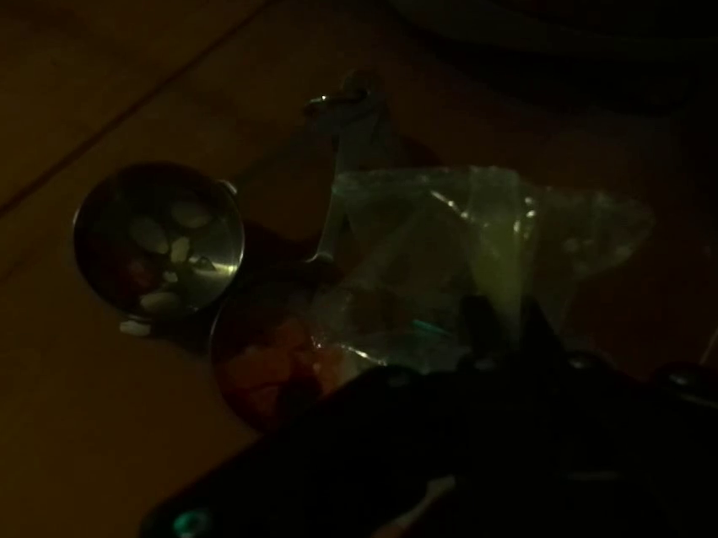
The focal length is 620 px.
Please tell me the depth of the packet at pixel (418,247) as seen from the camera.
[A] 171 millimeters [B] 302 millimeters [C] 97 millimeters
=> A
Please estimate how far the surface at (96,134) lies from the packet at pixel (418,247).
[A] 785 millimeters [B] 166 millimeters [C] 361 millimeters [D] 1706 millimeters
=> B
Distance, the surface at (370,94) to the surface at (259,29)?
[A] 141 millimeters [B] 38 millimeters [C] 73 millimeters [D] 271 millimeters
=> C
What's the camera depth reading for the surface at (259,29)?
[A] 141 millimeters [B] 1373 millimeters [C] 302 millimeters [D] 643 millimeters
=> C
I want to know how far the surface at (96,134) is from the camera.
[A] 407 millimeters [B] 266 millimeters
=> B
